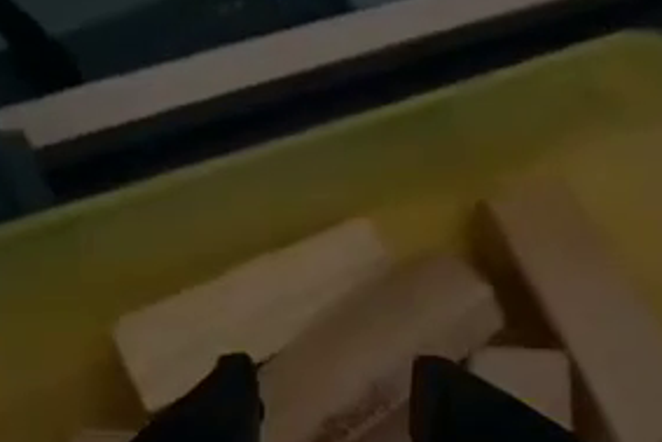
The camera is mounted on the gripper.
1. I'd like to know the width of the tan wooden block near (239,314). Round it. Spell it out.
Two centimetres.
